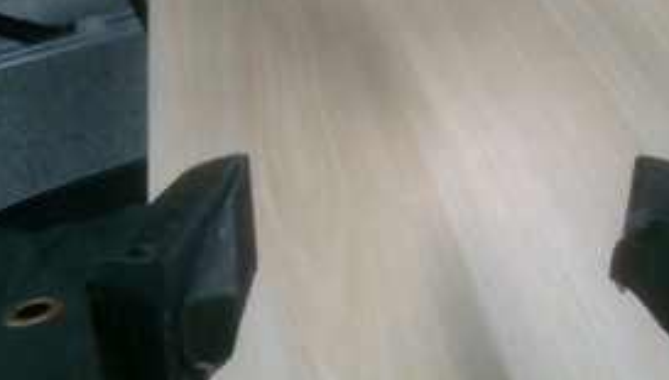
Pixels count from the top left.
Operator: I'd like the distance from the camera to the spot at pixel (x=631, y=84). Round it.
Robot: ~21 cm
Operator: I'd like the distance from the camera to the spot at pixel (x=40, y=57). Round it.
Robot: ~125 cm
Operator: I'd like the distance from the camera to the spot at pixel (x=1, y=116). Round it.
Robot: ~116 cm
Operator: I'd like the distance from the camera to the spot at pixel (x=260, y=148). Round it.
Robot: ~22 cm
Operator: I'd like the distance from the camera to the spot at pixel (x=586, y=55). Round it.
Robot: ~22 cm
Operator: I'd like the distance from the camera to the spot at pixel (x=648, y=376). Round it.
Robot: ~15 cm
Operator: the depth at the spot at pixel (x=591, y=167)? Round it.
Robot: ~19 cm
